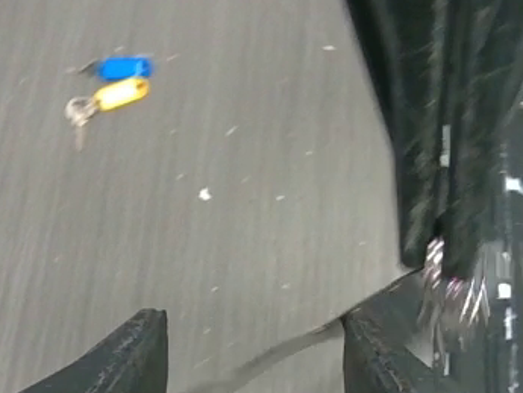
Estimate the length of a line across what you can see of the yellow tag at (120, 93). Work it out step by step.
Real span ≈ 5.1 cm
Edge pixels: (95, 103), (148, 83)
Span in the image = √((148 − 95)² + (103 − 83)²) = 57 px
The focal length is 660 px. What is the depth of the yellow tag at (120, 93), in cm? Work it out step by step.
Distance from the camera = focal length × real span ÷ span in the image = 660 × 5.1 ÷ 57 = 59.1 cm
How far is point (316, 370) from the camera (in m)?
0.503
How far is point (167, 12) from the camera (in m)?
0.630
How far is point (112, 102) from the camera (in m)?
0.593
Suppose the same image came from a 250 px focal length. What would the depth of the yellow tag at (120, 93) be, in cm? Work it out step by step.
Distance from the camera = focal length × real span ÷ span in the image = 250 × 5.1 ÷ 57 = 22.4 cm
